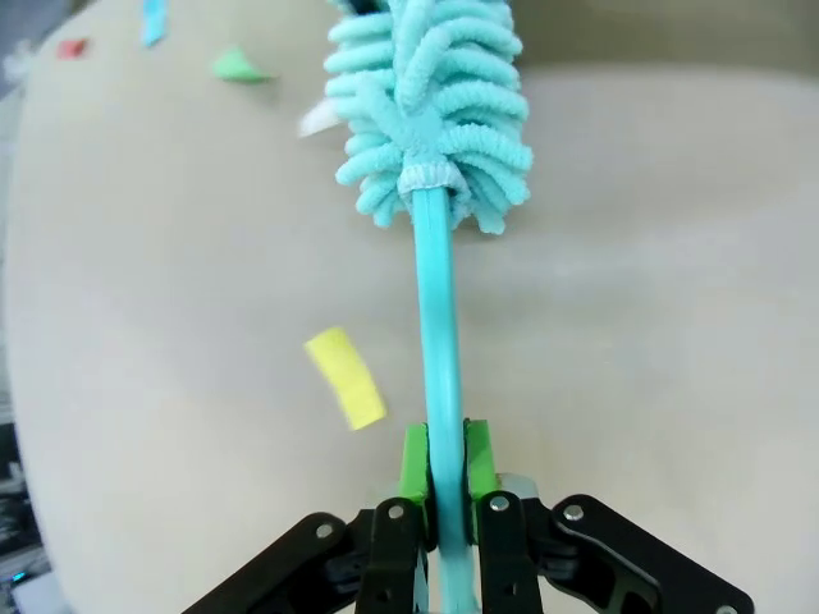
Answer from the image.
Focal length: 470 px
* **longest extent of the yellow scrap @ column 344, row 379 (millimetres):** 52
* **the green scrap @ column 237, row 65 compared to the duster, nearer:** duster
